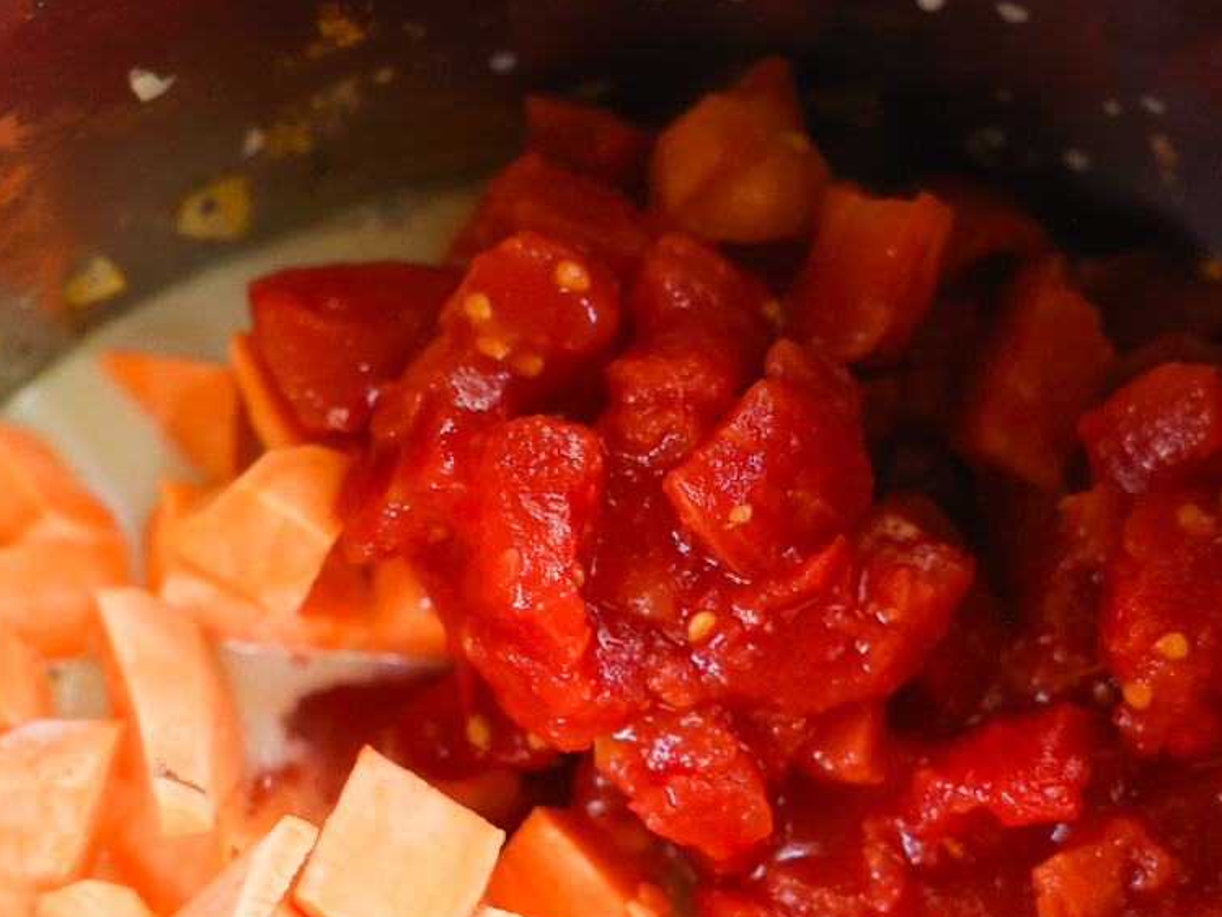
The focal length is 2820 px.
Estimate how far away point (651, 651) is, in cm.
27.6
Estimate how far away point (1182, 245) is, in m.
0.297
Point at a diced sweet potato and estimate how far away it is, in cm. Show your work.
Pixel: (168, 707)
Opposite edges: (129, 588), (208, 832)
Span in the image = √((208 − 129)² + (832 − 588)²) = 256 px
Real span ≈ 2.6 cm
Depth = focal length × real span / span in the image = 2820 × 2.6 / 256 = 28.6 cm
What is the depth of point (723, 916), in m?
0.282
